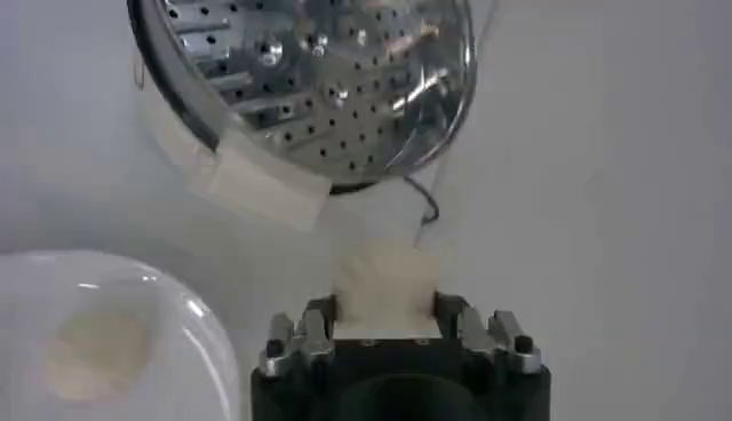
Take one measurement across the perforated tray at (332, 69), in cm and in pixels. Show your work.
True size ≈ 26.0 cm
Opposite edges: (162, 96), (474, 96)
Size in pixels = 474 - 162 = 312 px
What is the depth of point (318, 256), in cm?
48.3
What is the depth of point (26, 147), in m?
0.336
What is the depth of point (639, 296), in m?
0.767
